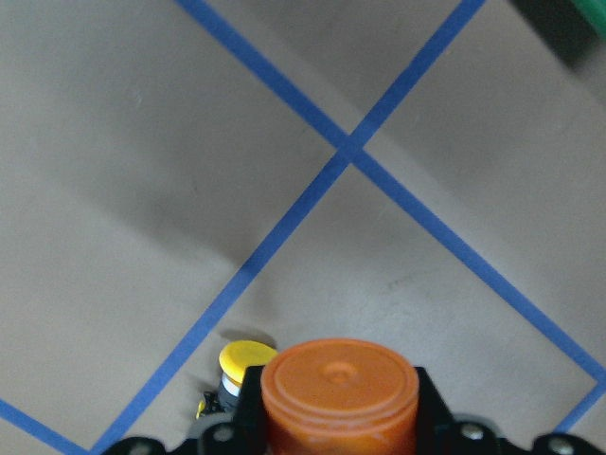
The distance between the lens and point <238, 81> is twenty-three centimetres.
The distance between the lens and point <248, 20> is twenty-two centimetres.
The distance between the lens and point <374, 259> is twenty-six centimetres.
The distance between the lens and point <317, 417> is twelve centimetres.
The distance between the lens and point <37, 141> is twenty-three centimetres.
